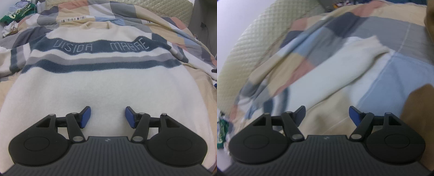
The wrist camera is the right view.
For this image, determine the depth of the patchwork quilt at x=301, y=44. Use centimetres. Roughly is fine. Answer in JSON. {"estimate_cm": 46}
For this image, determine the depth of the point at x=274, y=119. Use centimetres. Roughly is fine. Answer in JSON. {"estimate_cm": 8}
Guess how far the point at x=375, y=134 is from the lens. Use centimetres. Roughly is fine. Answer in JSON. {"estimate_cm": 6}
